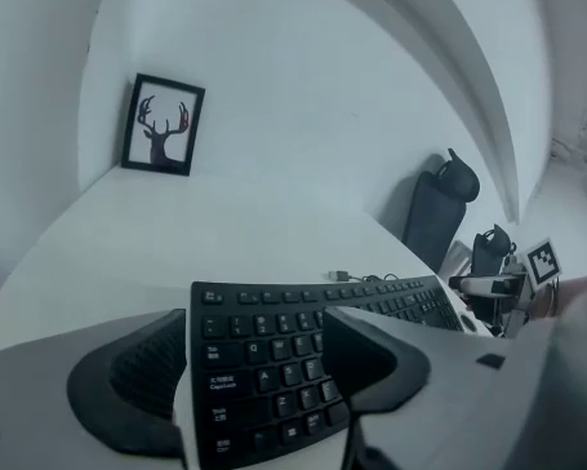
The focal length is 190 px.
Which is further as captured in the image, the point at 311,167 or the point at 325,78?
the point at 311,167

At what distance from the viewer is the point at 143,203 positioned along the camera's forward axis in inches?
9.54

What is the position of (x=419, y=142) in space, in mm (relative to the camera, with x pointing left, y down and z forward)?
(-510, -345, 669)

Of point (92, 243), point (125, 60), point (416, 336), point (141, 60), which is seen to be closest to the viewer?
point (416, 336)

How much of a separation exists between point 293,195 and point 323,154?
0.494 feet

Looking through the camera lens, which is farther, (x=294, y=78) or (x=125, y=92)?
(x=294, y=78)

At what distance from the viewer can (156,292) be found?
0.505 feet

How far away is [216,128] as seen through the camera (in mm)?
385

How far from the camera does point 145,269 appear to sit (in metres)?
0.165

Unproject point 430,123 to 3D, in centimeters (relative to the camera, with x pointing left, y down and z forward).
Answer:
(-55.6, -41.6, 63.5)

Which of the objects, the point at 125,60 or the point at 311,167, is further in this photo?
the point at 311,167

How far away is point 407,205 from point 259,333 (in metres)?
0.946

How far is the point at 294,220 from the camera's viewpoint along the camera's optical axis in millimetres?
419

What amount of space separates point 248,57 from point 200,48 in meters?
0.107

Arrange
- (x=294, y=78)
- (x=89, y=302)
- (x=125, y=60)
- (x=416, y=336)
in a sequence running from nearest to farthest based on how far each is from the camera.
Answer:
(x=416, y=336) → (x=89, y=302) → (x=125, y=60) → (x=294, y=78)

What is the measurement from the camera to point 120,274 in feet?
0.474

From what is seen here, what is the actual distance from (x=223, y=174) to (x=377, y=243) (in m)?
0.445

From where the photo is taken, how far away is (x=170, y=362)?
0.065 meters

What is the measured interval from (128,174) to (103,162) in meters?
0.055

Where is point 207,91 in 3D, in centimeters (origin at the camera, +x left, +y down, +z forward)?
(17.9, -31.5, 32.9)

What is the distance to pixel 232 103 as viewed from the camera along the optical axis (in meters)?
0.368

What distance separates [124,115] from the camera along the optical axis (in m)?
0.264

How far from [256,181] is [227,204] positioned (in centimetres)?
18.0
